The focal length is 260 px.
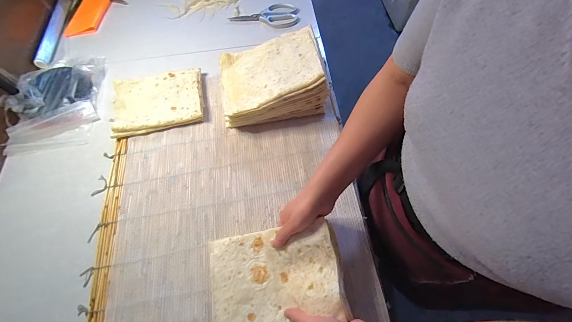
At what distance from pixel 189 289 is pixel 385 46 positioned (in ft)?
6.743

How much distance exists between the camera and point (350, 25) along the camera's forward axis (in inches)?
80.13

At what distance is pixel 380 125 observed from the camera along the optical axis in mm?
389

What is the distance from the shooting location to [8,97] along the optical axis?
588 mm

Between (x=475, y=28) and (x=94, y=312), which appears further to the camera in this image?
(x=94, y=312)

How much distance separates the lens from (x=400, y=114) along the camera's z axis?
379mm

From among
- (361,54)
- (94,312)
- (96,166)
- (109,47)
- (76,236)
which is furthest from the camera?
(361,54)

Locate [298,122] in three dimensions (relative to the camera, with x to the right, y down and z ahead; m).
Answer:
(0.030, -0.092, 0.619)

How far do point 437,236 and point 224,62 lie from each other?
559 millimetres

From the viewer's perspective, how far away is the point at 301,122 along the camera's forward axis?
619 millimetres

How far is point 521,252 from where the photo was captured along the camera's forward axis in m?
0.191

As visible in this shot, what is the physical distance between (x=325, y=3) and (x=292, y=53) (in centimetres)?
189.9

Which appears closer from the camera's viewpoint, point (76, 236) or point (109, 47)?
point (76, 236)

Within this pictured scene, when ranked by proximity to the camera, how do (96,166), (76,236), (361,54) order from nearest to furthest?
(76,236)
(96,166)
(361,54)

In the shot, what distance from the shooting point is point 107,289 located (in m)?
0.478

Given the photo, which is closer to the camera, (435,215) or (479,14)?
(479,14)

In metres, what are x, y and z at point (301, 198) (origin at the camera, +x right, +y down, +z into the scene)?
(0.025, 0.059, 0.412)

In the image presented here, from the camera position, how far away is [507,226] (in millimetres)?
195

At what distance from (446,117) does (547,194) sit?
93 millimetres

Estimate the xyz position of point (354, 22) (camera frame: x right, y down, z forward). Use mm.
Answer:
(538, -1091, 2039)

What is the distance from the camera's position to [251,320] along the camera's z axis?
427 mm

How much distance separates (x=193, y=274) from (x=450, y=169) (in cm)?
45.5

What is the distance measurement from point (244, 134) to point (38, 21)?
70.8 cm
